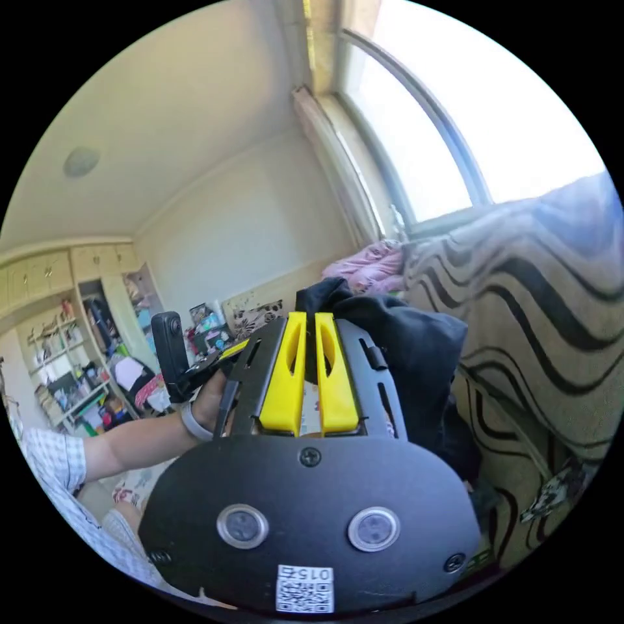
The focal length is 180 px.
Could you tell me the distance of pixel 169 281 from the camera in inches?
90.75

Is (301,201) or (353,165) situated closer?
(353,165)

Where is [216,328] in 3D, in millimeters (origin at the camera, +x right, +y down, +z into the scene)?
(-1289, 164, 2210)

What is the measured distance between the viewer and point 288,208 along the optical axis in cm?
202.1

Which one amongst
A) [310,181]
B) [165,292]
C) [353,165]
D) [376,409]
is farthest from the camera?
[165,292]

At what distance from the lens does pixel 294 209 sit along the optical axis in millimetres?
2020

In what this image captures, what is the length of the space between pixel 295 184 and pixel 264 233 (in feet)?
2.418

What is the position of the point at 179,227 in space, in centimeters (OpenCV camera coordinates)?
(-198.9, -130.5, 206.0)

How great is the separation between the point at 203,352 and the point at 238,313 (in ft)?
2.380

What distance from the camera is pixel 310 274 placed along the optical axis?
222.8 centimetres

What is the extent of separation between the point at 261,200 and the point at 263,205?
0.255 ft

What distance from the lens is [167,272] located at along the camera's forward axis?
226.1 cm

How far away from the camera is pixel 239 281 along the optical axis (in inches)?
90.81

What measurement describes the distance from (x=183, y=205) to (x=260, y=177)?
4.067ft

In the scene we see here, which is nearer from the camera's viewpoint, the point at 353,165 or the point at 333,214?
the point at 353,165

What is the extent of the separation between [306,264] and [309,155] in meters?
1.450

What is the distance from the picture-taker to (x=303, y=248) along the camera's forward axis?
216.4 centimetres

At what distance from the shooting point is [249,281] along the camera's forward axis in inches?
90.62

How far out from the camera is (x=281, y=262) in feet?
7.291

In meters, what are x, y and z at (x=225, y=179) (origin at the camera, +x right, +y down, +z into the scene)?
(-1.187, -1.836, 1.873)

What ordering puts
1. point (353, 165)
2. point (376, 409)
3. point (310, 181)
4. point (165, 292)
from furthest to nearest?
point (165, 292) → point (310, 181) → point (353, 165) → point (376, 409)

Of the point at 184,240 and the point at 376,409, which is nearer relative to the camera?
the point at 376,409

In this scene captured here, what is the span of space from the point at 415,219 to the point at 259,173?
1963 mm
